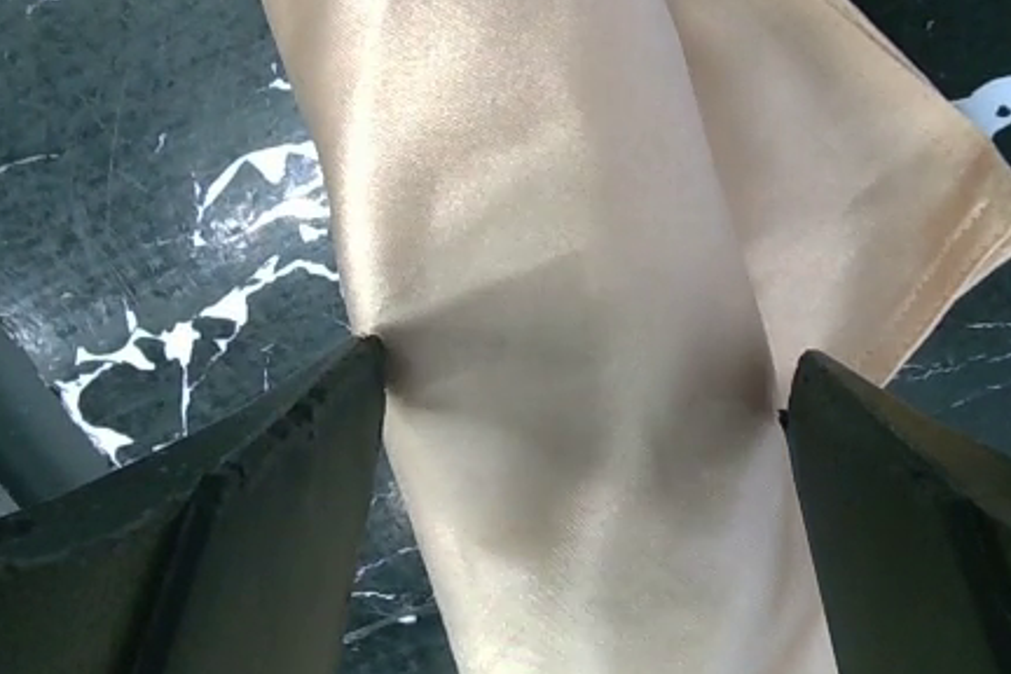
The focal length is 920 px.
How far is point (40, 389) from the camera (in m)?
0.189
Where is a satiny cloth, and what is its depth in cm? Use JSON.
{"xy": [635, 169], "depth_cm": 13.9}
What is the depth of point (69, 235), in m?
0.176
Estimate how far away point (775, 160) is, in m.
0.169
